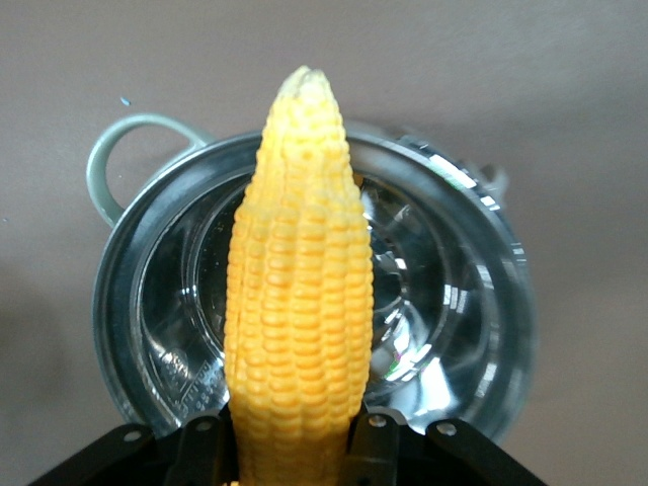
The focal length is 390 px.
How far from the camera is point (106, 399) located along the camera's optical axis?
385mm

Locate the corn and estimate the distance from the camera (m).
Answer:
(299, 294), 0.107 m

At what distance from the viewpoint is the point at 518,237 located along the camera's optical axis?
0.318 metres

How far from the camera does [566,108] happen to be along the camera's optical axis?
0.289 m

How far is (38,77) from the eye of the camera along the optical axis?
30.6cm

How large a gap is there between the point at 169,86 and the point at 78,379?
0.292 meters

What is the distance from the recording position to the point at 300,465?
11.6 cm

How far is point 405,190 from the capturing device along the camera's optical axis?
7.46 inches

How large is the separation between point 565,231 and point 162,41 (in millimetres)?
348

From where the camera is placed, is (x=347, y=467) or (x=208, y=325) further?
(x=208, y=325)

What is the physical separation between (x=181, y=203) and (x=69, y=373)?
11.48 inches

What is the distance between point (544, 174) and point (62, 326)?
1.455ft

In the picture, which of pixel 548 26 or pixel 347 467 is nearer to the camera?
pixel 347 467

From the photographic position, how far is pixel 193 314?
0.288 m

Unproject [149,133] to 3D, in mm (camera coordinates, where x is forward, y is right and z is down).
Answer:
(313, -142, -90)

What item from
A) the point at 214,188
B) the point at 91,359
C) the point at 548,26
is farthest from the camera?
the point at 91,359

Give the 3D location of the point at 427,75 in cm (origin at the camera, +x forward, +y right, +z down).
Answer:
(28.8, 7.5, -12.5)

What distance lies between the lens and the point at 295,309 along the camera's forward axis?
0.353ft
